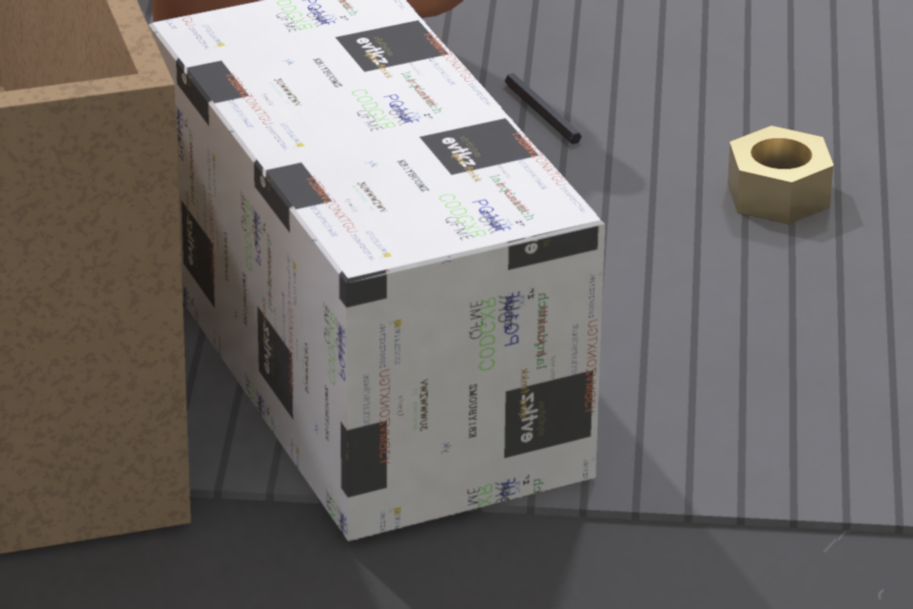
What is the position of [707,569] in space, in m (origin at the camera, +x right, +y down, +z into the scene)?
(0.059, 0.062, 0.871)

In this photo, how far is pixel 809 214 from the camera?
3.277ft

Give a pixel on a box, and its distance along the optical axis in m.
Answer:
[383,260], 0.841 m

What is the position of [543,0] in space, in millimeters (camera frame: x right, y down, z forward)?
(26, -90, 1100)

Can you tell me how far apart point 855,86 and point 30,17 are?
0.242 metres

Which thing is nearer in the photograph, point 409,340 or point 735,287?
point 409,340

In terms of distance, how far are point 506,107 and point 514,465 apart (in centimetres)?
18.9

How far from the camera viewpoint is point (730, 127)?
1.038 meters

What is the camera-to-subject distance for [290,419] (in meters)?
0.895

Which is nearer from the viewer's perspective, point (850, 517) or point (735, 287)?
point (850, 517)

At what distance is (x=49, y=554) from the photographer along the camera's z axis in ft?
2.867

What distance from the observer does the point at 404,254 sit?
2.767ft

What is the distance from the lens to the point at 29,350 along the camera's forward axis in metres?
0.842

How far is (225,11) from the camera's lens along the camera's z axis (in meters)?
0.938

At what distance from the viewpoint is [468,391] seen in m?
0.866

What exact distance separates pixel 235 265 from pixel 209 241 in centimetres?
1.8

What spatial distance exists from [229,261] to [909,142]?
8.69 inches

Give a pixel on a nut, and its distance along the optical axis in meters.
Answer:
(780, 174), 0.991 meters
